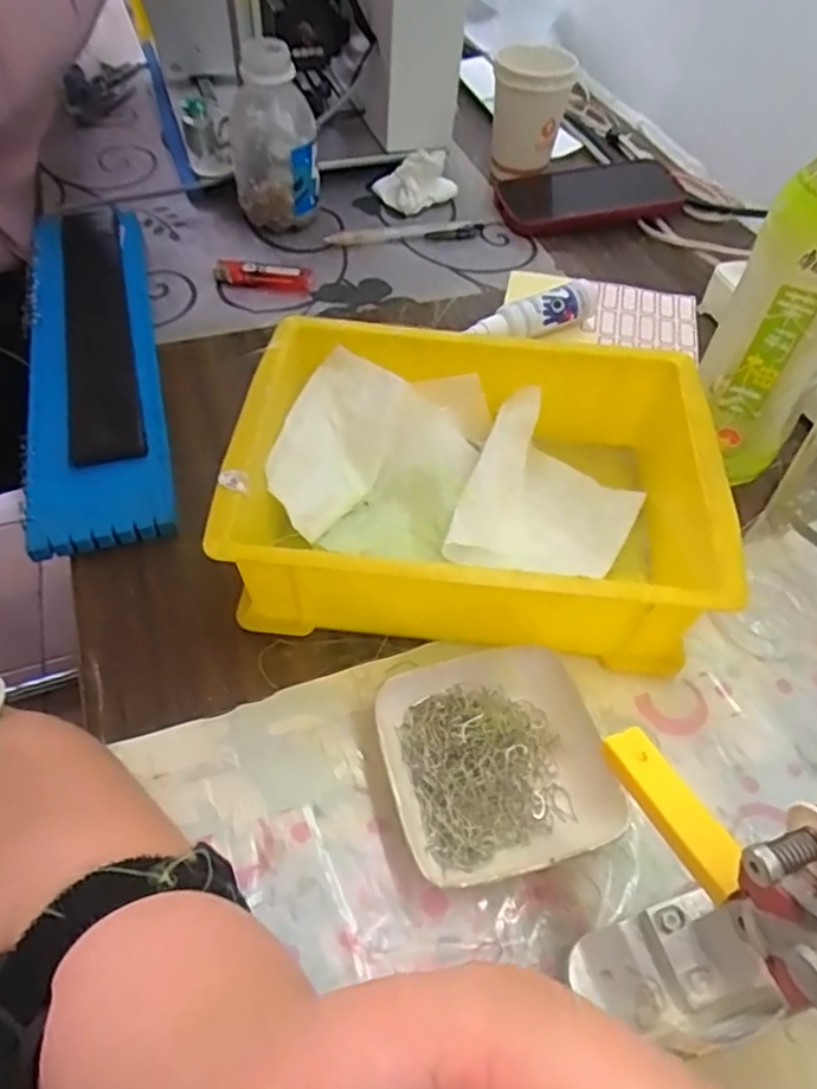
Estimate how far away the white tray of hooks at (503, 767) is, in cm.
31.7
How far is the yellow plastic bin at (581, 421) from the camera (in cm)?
38.0
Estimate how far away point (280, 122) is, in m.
0.538
